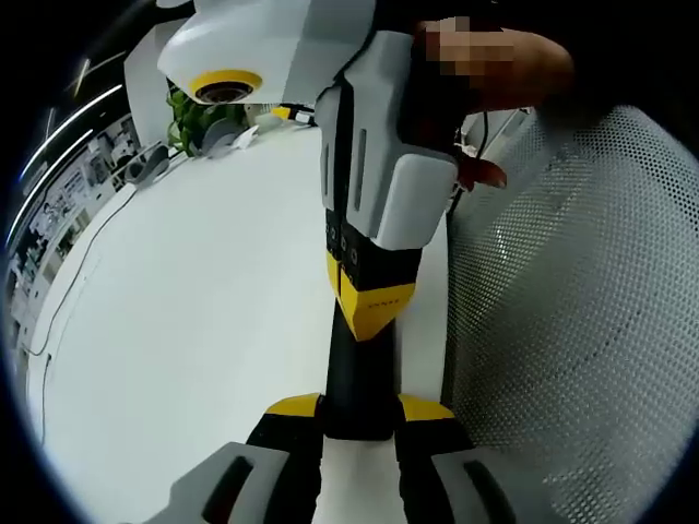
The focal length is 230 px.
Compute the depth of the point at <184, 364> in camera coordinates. ~13.0 centimeters
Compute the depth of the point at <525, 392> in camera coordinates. ~8.5 centimeters
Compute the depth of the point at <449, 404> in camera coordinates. ~12.2 centimeters
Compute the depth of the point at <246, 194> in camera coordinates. ~26.7 centimeters
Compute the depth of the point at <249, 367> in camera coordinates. ~13.4 centimeters
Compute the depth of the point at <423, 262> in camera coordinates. ~18.4 centimeters
